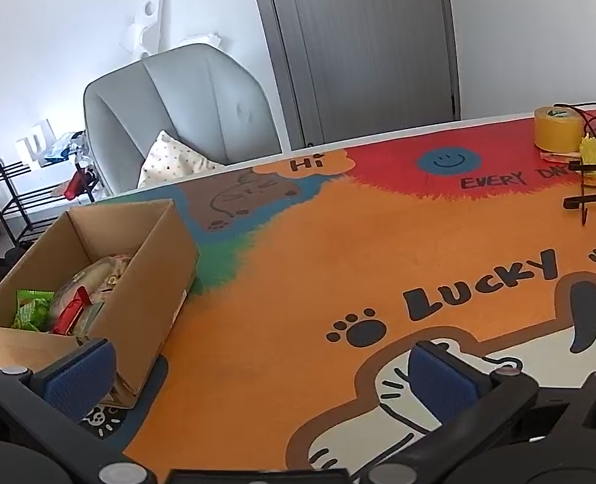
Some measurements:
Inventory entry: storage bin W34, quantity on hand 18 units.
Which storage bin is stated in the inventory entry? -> Bin W34
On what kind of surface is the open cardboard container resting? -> It is resting on a brightly painted tabletop.
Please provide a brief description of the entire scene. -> A colourful painted tabletop bearing paw prints, animal figures and lettering fills most of the view, with an open cardboard box of packaged items on the left and a roll of yellow tape on the right. Behind it are a grey chair with a patterned cushion, a grey door and pale walls. Dark gripper parts with blue pads appear along the lower edge.
Compare the depth of the yellow tape roll at (558, 127) and point (415, 103). Which is farther? -> point (415, 103)
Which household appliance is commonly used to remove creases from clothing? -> An iron
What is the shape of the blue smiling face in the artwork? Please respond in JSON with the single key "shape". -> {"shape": "oval"}
